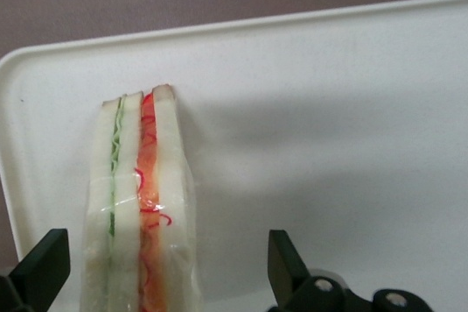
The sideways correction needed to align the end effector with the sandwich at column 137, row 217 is 1.4 cm to the left.
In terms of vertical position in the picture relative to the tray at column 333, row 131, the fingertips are further down.
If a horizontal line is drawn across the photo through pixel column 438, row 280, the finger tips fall above it.
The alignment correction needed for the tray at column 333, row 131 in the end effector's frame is 10.0 cm to the right and 3.9 cm up.
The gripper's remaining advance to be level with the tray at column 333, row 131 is 5.9 cm.
